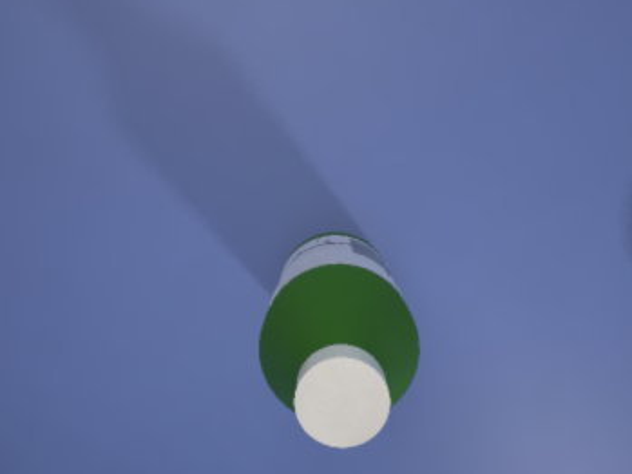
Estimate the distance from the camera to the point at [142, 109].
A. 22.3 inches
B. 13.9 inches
B
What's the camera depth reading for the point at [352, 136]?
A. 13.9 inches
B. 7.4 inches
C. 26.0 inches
A
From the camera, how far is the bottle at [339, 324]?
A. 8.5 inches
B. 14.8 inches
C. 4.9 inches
A
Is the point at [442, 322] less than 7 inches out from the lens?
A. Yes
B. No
B
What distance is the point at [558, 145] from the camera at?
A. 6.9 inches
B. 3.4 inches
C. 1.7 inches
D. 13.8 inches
D
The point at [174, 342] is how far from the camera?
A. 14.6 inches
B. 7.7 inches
A
